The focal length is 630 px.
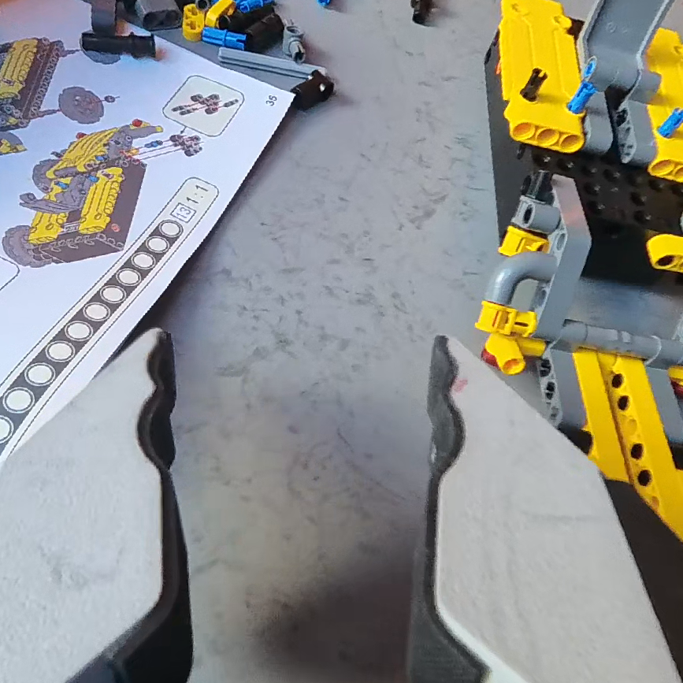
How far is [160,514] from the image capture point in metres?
0.082

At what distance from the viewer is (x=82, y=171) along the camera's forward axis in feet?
0.635

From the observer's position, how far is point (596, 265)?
0.219 meters

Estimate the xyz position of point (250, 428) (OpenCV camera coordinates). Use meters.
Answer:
(-0.026, 0.025, 0.169)

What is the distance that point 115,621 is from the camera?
6.7cm

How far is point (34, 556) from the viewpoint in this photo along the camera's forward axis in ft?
0.245

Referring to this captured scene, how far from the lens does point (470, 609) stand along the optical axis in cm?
7.1

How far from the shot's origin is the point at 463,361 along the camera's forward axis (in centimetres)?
12.0

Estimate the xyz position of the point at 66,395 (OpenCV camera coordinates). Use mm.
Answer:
(-65, 14, 144)

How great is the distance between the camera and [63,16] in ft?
0.741

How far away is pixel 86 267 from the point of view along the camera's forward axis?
173 millimetres
